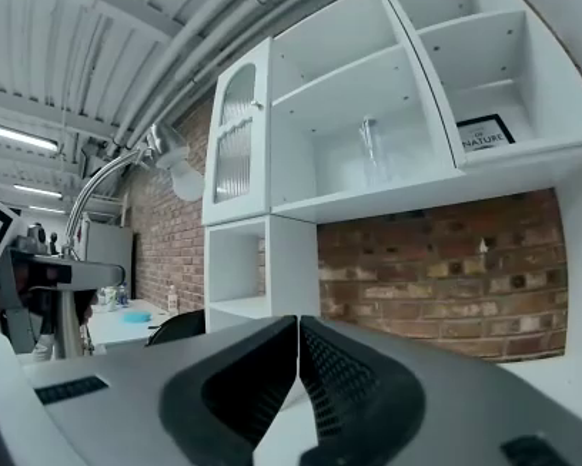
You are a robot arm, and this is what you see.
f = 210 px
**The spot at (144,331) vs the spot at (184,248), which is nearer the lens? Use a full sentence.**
Out of the spot at (144,331) and the spot at (184,248), closest to the camera is the spot at (144,331).

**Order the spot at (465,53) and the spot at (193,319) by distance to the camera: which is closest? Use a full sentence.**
From the camera's viewpoint, the closer of the spot at (465,53) and the spot at (193,319) is the spot at (465,53).

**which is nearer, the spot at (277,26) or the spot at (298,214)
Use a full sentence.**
Between the spot at (277,26) and the spot at (298,214), the one that comes first in depth is the spot at (298,214).

